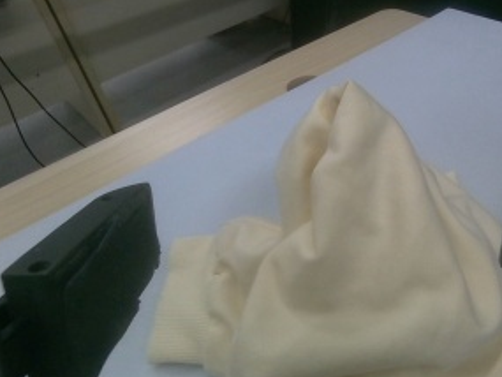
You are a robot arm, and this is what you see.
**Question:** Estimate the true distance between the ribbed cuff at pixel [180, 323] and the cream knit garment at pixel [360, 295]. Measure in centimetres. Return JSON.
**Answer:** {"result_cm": 11.0}

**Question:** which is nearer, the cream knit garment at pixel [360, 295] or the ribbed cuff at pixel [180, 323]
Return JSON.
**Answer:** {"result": "cream knit garment"}

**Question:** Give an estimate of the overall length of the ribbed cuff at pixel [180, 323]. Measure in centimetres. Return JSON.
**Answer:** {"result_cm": 7.6}

